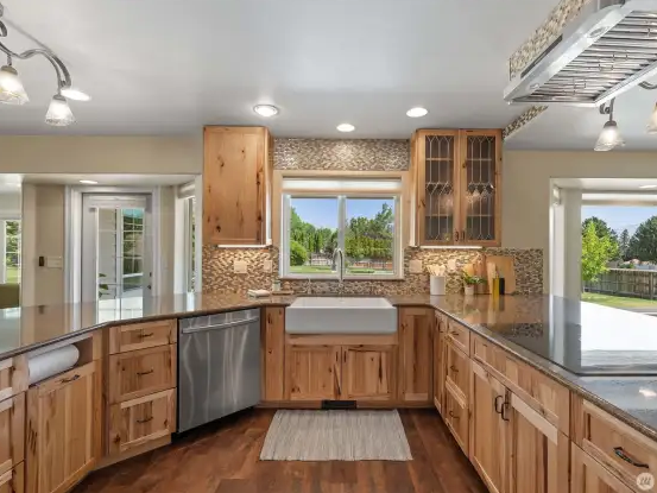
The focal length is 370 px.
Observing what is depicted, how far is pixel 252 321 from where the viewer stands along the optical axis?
287 centimetres

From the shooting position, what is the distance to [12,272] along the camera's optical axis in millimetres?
6381

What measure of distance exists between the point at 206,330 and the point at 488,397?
184 centimetres

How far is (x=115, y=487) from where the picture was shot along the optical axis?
2.06 m

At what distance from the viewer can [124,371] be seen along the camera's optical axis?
225 centimetres

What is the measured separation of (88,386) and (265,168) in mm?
1972

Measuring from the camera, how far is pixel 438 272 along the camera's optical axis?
3370 millimetres

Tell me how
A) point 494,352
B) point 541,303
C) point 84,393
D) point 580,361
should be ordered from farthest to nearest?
point 541,303 > point 84,393 > point 494,352 > point 580,361

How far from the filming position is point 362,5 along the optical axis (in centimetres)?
161

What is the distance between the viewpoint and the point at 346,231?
11.8ft

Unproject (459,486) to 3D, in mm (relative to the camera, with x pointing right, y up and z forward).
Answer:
(717, -1311, 1979)

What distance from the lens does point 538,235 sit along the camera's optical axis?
11.1ft

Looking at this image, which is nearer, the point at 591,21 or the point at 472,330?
the point at 591,21

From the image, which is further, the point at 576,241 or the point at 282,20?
the point at 576,241

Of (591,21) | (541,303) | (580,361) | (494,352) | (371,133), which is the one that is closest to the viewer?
(591,21)

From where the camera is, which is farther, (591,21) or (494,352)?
(494,352)

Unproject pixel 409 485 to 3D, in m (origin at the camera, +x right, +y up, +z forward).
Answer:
(0.45, -1.31, 1.99)

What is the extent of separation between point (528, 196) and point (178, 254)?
3.67 metres

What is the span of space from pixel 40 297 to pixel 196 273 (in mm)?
2040

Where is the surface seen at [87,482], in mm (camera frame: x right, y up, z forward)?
(-1330, -1308, 2097)

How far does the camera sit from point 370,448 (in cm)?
235

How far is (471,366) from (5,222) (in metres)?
7.54

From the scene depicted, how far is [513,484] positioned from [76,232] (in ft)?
15.4
